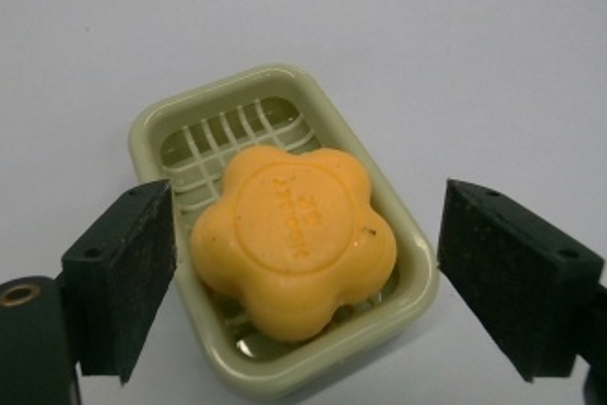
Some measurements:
For the orange flower-shaped soap @ x=295, y=239, is its width over 10 cm?
Answer:
No
I'm trying to figure out if the orange flower-shaped soap @ x=295, y=239 or the pale green soap dish @ x=178, y=119 is closer to the camera. Which?
Answer:
That's the orange flower-shaped soap.
